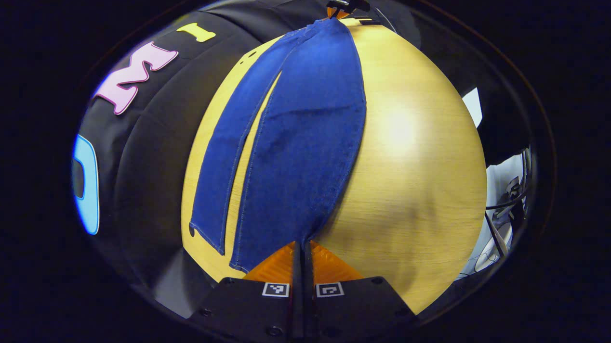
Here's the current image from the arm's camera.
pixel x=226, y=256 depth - 0.244 meters
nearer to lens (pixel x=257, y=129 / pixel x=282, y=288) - pixel x=282, y=288
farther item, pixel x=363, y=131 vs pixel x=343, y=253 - pixel x=363, y=131
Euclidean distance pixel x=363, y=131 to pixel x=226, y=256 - 0.357 meters
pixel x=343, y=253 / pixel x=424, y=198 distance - 0.113 meters
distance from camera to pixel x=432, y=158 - 0.126 meters
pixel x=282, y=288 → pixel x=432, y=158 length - 0.189 meters
